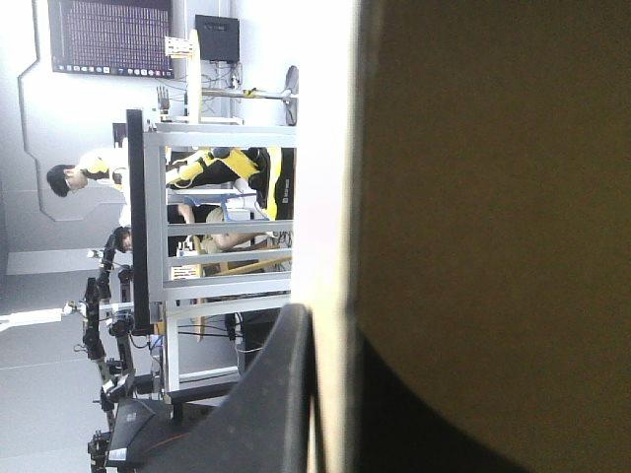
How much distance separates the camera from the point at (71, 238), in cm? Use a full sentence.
Measured from the camera, the point at (71, 238) is 534.1 cm away.
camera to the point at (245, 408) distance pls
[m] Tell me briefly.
The depth of the point at (245, 408) is 0.075 m.
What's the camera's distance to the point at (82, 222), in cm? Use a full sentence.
From the viewpoint of this photo, the point at (82, 222) is 534.8 cm away.
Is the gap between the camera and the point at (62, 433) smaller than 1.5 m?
no
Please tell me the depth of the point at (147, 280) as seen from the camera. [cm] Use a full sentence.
Measured from the camera, the point at (147, 280) is 264.7 cm away.
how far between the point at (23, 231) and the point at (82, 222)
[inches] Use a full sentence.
The actual distance between the point at (23, 231) and the point at (82, 222) is close to 22.3 in.
